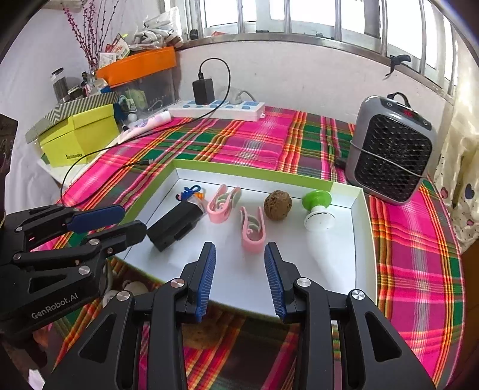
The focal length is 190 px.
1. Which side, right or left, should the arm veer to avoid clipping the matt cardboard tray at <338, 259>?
left
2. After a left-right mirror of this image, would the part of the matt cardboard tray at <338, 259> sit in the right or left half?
left
